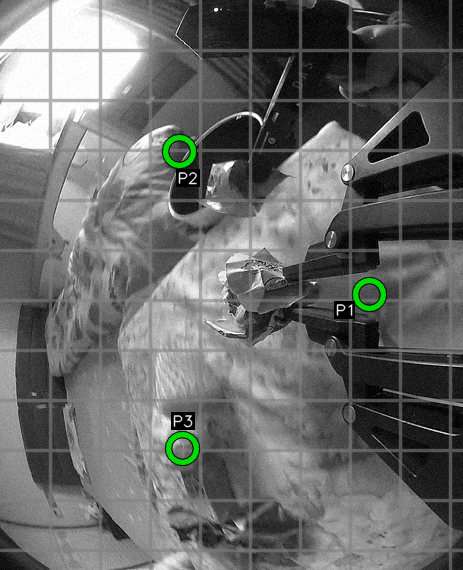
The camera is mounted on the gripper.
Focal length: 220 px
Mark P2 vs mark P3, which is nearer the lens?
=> mark P3
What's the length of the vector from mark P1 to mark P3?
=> 0.221 metres
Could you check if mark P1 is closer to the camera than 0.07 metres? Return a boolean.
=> false
